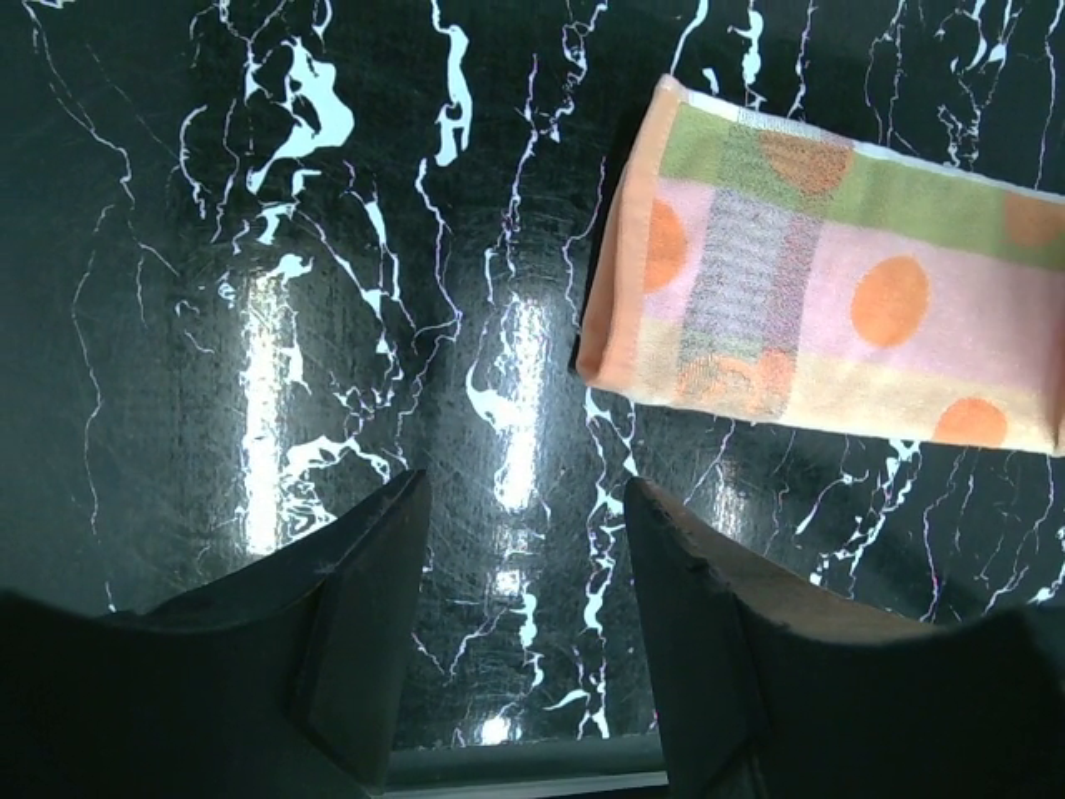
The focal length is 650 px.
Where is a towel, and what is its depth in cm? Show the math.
Pixel: (801, 275)
Edge pixels: (813, 427), (878, 146)
Span in pixels = √((878 - 813)² + (427 - 146)²) = 288 px
Actual span ≈ 13.1 cm
Distance from the camera = focal length · actual span / span in pixels = 650 · 13.1 / 288 = 29.6 cm
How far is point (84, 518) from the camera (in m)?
0.263
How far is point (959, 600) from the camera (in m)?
0.374
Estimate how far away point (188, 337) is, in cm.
25.6
